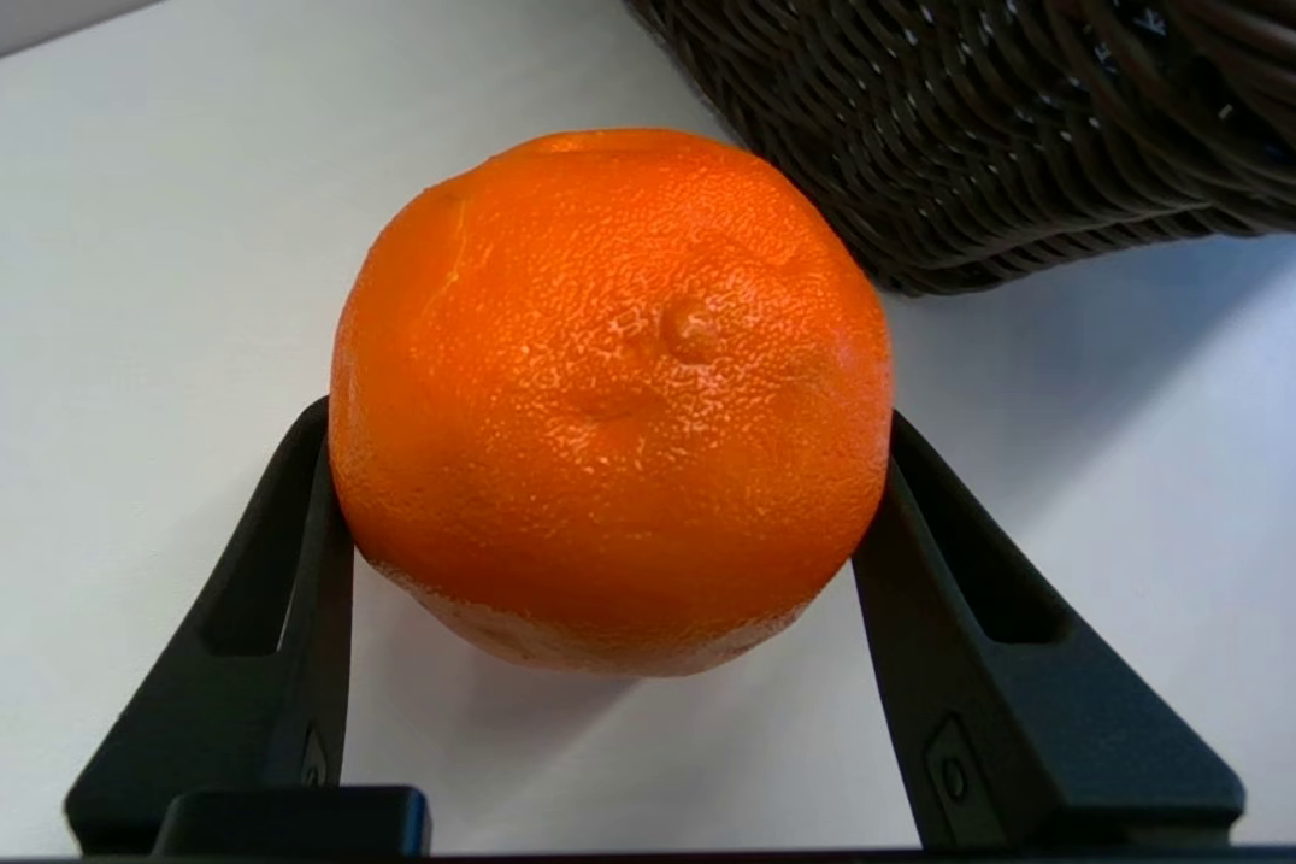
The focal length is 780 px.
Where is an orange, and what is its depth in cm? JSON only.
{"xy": [610, 401], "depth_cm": 7.5}
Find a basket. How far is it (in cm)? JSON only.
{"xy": [1011, 136], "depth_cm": 12.7}
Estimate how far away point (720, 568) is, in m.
0.078
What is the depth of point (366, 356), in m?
0.085
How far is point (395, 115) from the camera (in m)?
0.183
